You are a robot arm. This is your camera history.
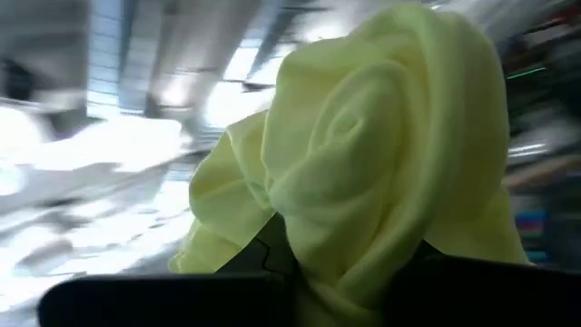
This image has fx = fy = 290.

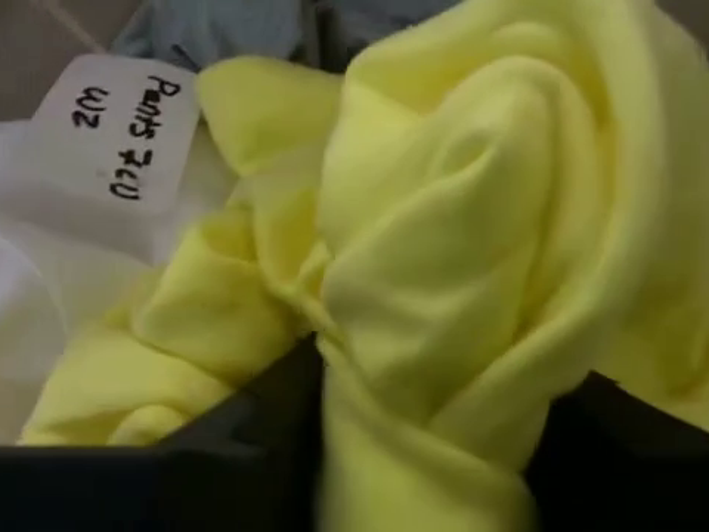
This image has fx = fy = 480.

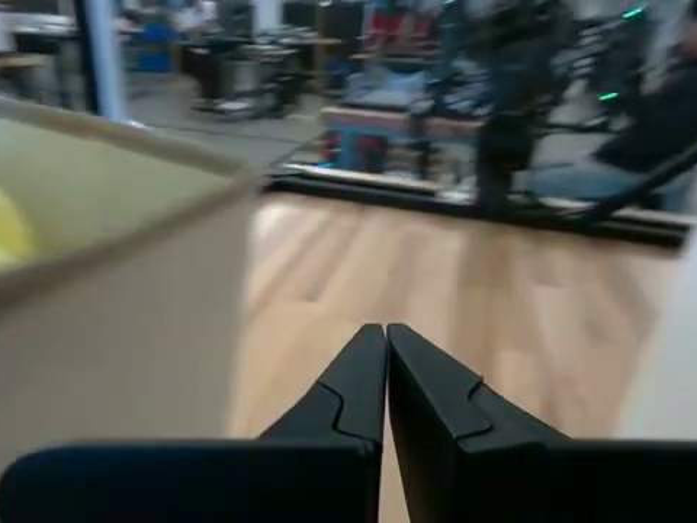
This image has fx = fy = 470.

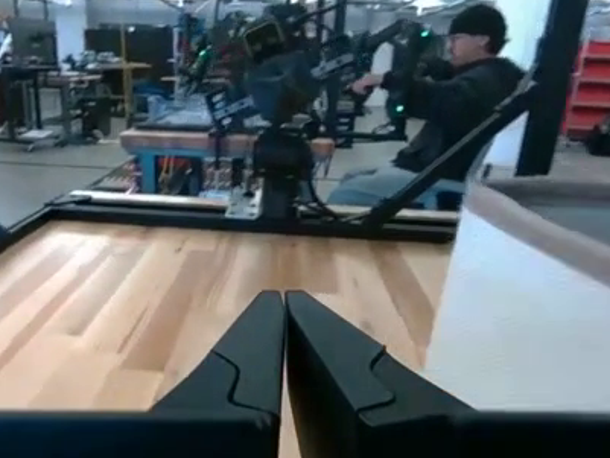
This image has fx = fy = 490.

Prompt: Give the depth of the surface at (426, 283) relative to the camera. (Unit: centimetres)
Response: Looks like 64 cm.

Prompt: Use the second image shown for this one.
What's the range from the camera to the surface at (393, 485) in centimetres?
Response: Estimated at 7 cm.

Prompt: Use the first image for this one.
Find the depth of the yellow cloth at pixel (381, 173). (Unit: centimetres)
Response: Around 7 cm.

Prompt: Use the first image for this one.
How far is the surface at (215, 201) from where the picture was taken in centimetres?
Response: Depth: 12 cm.

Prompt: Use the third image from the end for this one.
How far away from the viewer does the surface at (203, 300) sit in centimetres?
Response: 10 cm or so.

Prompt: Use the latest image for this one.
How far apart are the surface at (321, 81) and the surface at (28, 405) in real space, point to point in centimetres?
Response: Best guess: 45 cm.

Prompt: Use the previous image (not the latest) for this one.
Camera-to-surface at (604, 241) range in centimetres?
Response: Somewhere near 71 cm.

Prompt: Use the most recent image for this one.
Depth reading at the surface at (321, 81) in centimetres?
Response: Around 59 cm.

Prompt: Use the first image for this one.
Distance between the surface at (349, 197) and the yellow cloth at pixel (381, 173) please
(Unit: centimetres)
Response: It's about 1 cm.

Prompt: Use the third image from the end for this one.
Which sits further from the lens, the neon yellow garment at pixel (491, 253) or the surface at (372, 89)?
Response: Looks like the surface at (372, 89).

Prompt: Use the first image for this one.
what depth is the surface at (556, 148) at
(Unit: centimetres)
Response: 149 cm from the camera.

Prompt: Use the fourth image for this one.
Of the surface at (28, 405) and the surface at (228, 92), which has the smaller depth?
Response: The surface at (28, 405) sits closer.

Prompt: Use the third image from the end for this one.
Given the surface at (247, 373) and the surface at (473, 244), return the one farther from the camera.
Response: The surface at (247, 373) is the more distant one.

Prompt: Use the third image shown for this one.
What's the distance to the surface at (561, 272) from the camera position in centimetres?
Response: Approximately 60 cm.

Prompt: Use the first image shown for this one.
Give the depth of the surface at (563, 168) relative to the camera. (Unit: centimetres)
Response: Its depth is about 131 cm.

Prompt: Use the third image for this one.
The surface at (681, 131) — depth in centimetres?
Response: About 179 cm.

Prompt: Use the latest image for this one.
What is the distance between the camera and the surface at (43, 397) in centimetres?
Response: Looks like 37 cm.

